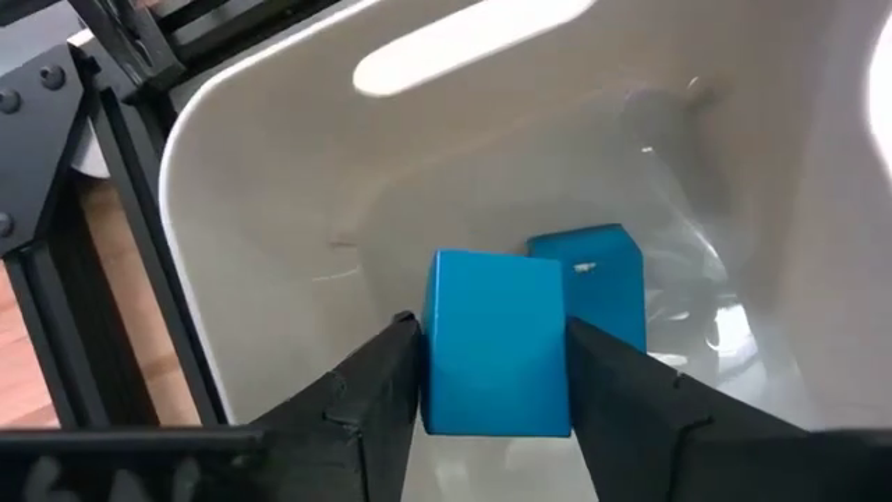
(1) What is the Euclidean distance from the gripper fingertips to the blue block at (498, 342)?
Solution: 1.3 centimeters
